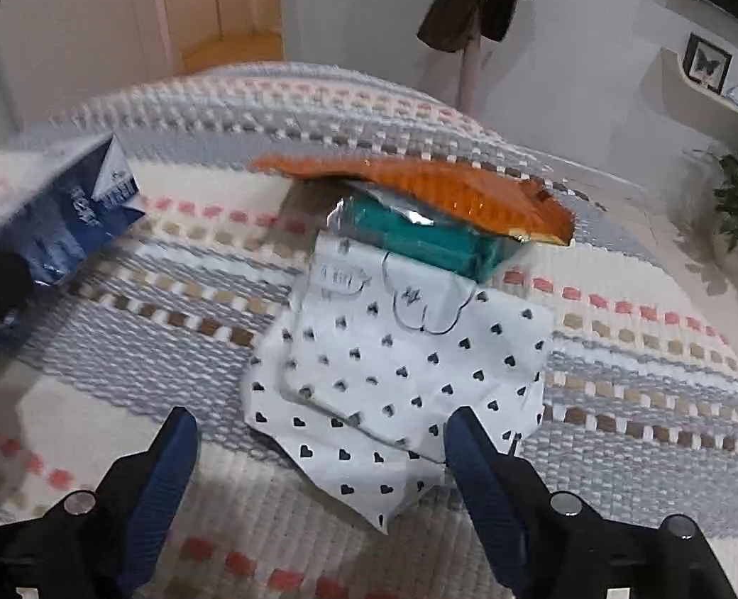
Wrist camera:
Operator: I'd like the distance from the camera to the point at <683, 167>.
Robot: 1.360 metres
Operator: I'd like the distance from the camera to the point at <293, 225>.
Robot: 0.179 metres
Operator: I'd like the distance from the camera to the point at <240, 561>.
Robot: 0.098 metres
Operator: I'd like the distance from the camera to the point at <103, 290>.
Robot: 0.150 metres
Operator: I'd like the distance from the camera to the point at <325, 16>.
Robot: 1.355 metres
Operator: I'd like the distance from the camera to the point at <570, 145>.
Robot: 1.486 metres
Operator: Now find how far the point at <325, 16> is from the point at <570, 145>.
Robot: 1.033 metres
